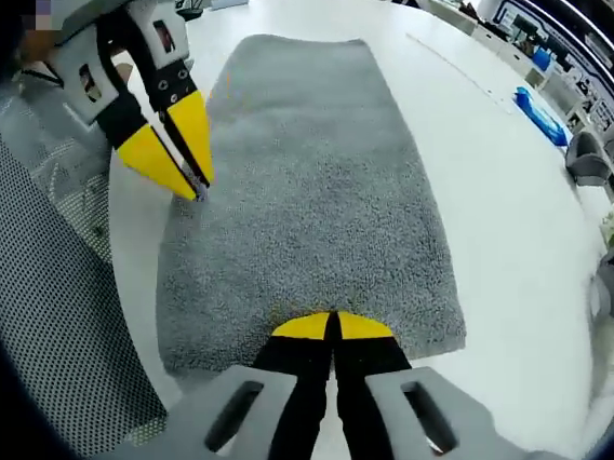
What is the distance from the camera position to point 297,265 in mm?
129

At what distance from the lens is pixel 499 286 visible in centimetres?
13.5

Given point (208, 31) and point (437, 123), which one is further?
point (208, 31)

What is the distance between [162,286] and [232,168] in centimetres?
9.1

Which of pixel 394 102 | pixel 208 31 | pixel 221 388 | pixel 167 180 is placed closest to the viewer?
pixel 221 388

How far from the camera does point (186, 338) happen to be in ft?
0.348

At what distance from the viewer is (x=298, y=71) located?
0.192 metres

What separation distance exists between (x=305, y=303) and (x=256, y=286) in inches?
1.11

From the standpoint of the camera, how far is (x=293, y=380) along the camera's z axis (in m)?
0.060

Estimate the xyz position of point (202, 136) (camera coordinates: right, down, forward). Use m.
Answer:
(-0.055, -0.047, 0.103)

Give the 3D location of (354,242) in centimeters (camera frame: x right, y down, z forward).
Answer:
(2.8, 0.8, 13.6)

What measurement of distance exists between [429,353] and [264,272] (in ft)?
0.353

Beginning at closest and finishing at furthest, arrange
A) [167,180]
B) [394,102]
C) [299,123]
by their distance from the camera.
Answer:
[167,180]
[299,123]
[394,102]

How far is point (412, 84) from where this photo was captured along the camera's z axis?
231mm

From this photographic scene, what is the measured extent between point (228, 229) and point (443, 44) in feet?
2.101

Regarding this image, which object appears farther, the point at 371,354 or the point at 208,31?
the point at 208,31

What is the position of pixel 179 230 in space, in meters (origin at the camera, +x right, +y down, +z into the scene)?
(-0.082, 0.002, 0.131)

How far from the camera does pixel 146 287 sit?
0.412ft

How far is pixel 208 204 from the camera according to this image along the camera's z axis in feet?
0.451

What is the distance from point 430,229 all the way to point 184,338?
170 mm

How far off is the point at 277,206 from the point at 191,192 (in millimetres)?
54

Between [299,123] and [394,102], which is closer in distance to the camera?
[299,123]

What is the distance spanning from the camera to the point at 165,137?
173 mm
